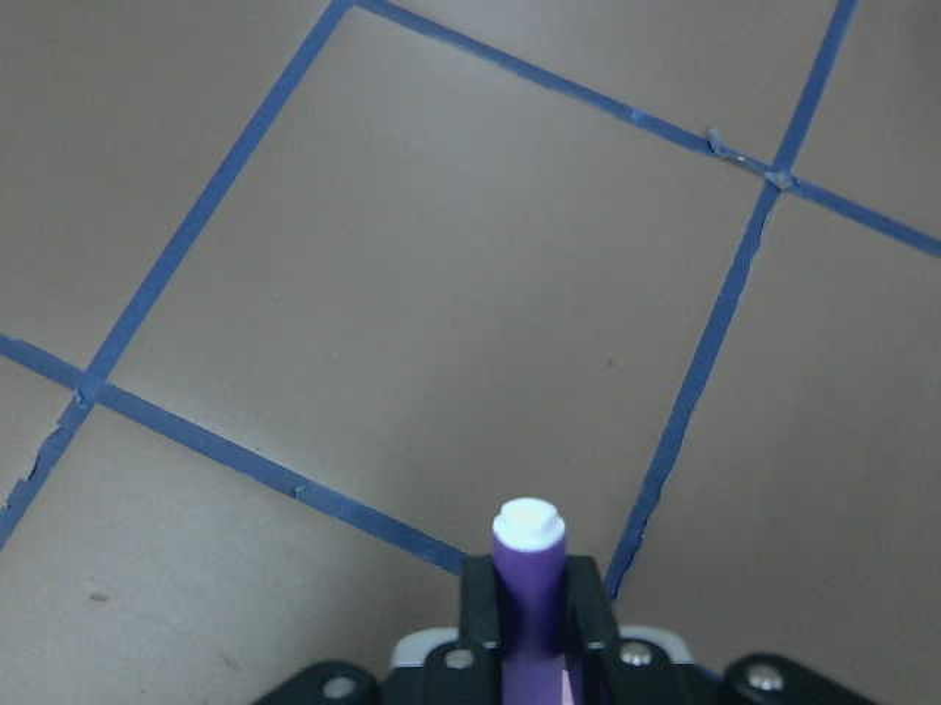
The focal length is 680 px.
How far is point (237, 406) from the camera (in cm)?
30.2
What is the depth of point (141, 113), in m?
0.338
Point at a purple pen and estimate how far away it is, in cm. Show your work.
Location: (527, 528)
Endpoints: (502, 601), (562, 601)
Apparent span = 562 - 502 = 60 px
True span: about 1.2 cm
Depth = focal length * true span / apparent span = 680 * 1.2 / 60 = 13.6 cm
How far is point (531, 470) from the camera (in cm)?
30.1
